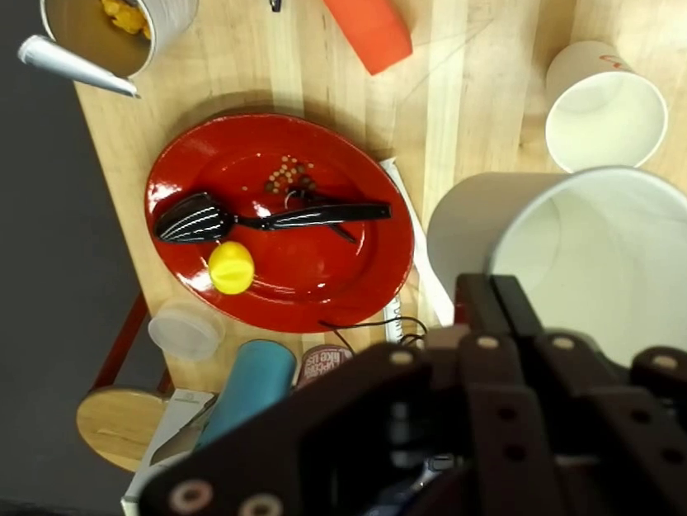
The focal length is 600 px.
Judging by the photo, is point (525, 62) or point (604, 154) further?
point (525, 62)

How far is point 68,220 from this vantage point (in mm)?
2052

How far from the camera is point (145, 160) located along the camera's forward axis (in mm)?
576

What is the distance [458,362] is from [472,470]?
3.6 centimetres

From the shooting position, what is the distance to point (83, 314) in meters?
2.338

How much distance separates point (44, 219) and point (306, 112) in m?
1.812

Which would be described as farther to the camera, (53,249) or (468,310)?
(53,249)

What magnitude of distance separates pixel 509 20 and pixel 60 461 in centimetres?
326.5

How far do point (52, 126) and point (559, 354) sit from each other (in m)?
1.965

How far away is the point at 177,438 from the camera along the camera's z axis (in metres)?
0.730

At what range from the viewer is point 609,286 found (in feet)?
0.728

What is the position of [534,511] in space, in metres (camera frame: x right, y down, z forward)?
(0.023, 0.031, 0.072)

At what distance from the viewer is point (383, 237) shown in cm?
57.1

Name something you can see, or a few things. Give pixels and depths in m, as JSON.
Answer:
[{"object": "red plate", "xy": [330, 278], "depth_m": 0.630}, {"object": "black spoon", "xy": [194, 221], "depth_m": 0.574}, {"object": "white paper cup", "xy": [621, 258], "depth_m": 0.218}]

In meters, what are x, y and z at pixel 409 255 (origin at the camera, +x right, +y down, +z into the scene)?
(0.062, -0.002, 0.566)

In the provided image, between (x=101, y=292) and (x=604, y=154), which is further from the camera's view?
(x=101, y=292)

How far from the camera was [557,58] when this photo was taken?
44.7 cm

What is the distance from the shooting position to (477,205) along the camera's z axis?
0.684ft
